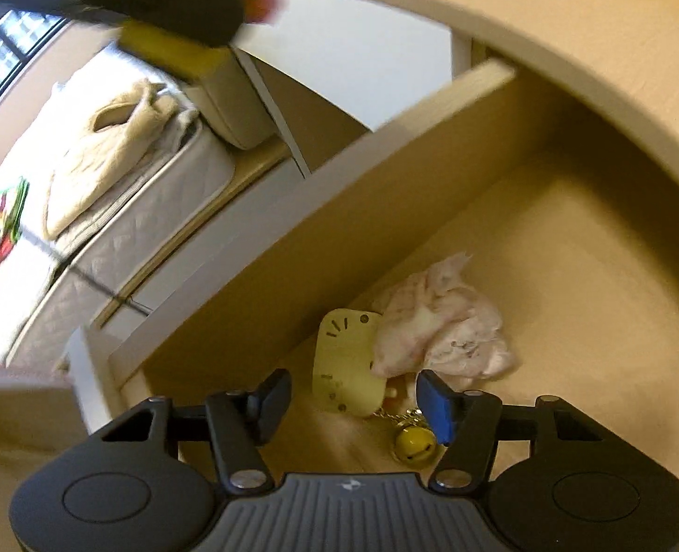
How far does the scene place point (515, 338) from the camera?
0.166 meters

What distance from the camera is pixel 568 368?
0.152m

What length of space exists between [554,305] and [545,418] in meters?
0.112

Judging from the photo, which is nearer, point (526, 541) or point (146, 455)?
point (526, 541)

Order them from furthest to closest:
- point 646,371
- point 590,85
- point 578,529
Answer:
point 646,371
point 590,85
point 578,529

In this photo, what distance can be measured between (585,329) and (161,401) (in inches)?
7.75

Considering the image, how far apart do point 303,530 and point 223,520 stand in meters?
0.013

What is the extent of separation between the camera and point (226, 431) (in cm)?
7.6

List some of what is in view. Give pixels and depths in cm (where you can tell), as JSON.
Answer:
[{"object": "crumpled pale pink cloth", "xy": [446, 329], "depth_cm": 16.2}, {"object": "flat pale yellow tag", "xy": [344, 361], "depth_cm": 16.7}, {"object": "small yellow bell", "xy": [415, 445]}, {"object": "open drawer", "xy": [581, 239], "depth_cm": 17.1}, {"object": "quilted cream cover", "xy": [102, 169]}]

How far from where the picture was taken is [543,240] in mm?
177

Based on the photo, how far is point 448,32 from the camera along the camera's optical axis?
0.430 ft

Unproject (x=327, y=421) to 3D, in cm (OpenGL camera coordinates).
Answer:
(-0.7, -7.7, -17.5)

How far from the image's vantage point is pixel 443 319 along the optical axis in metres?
0.161

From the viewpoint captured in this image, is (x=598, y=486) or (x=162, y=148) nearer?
(x=598, y=486)

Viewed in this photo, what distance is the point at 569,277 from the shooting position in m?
0.167

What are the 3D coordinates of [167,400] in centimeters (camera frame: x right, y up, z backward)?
(-4.9, -3.4, -8.6)

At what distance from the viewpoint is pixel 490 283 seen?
0.586ft
